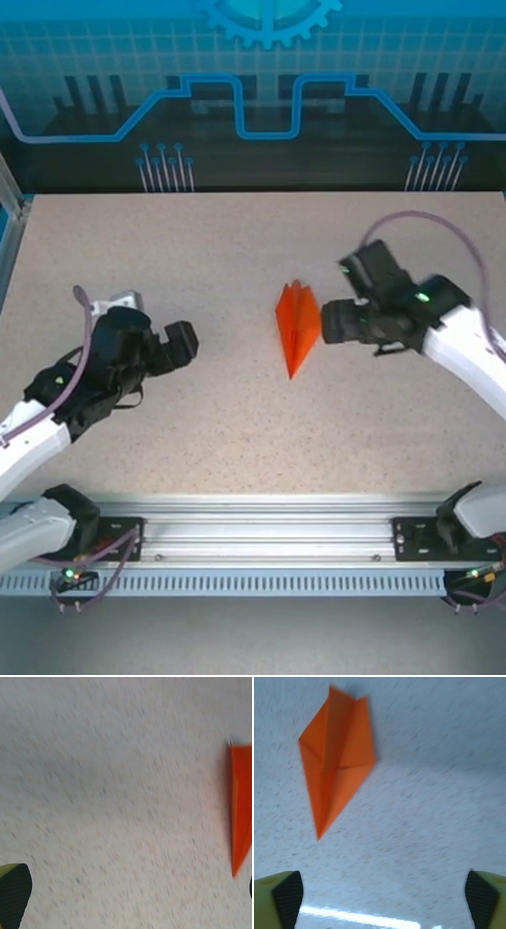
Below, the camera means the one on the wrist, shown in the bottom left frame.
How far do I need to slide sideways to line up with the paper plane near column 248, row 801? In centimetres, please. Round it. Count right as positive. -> 16
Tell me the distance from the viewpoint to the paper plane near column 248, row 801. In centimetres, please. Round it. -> 33
